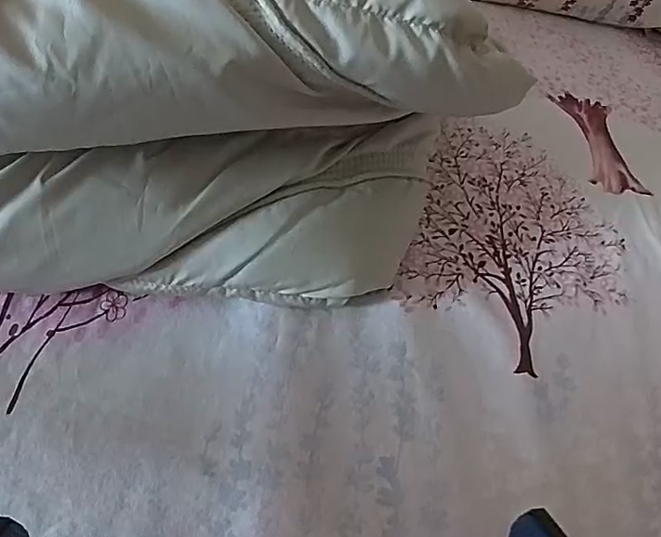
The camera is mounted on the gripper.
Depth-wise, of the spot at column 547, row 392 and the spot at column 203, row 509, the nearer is the spot at column 203, row 509.
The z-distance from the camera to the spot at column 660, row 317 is 0.212 meters.
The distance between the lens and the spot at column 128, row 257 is 0.175 meters.
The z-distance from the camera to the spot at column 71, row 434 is 0.162 meters.
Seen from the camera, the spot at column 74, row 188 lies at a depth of 0.162 meters.
